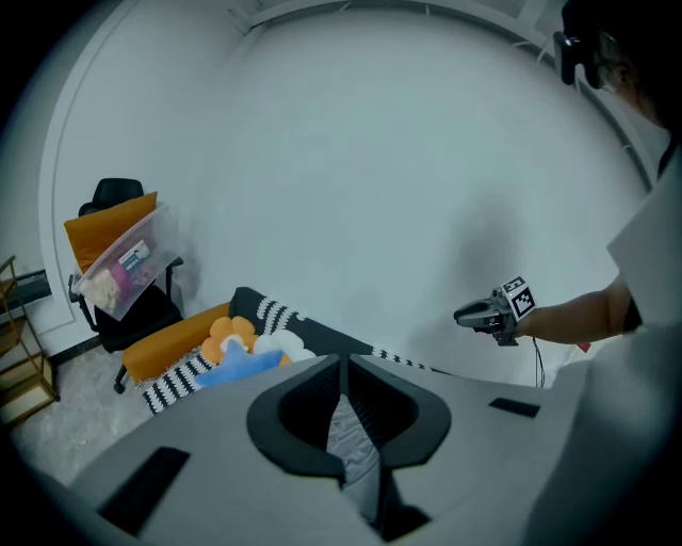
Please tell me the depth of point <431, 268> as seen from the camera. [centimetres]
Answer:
57.7 cm
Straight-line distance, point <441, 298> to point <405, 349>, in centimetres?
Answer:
28.0 cm
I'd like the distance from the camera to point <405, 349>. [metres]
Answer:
0.664 m
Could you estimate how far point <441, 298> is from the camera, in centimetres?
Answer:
58.5 cm
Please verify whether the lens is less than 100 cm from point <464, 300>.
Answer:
yep
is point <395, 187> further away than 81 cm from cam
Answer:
nope
